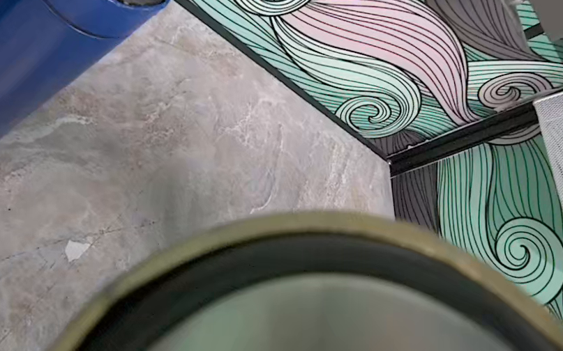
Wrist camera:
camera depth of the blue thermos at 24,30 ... 23.8 centimetres
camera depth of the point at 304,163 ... 69.6 centimetres
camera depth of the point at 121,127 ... 47.3 centimetres
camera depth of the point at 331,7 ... 64.3 centimetres
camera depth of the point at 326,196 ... 71.8 centimetres
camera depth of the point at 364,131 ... 90.0 centimetres
